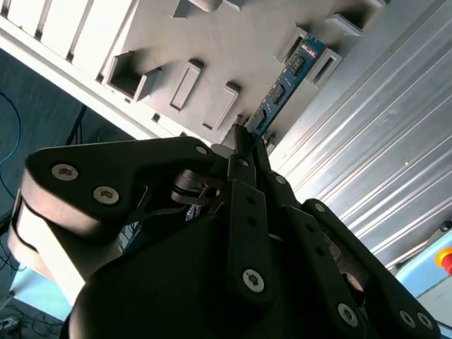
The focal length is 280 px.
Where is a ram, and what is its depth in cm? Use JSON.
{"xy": [287, 84], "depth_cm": 14.9}
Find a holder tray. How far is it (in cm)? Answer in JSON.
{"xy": [211, 43], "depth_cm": 29.2}
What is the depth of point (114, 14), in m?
0.295
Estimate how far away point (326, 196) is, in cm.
36.9
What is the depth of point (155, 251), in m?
0.070
